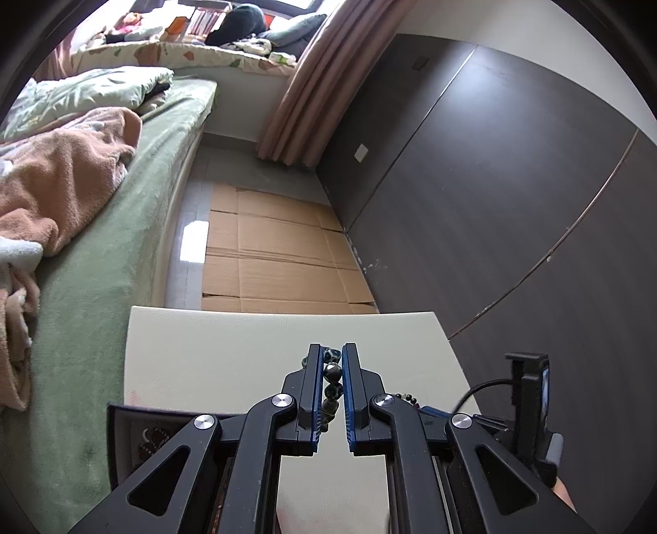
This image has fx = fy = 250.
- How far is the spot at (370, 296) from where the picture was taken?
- 108.3 centimeters.
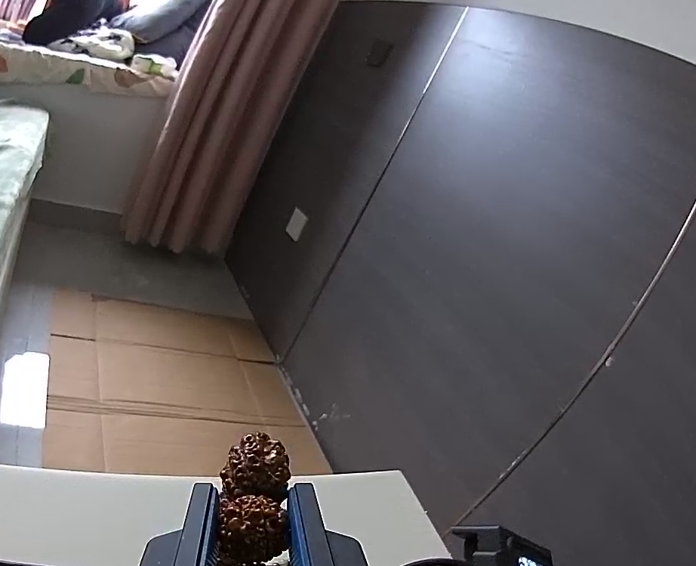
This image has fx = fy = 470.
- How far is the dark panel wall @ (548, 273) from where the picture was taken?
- 78.8 centimeters.
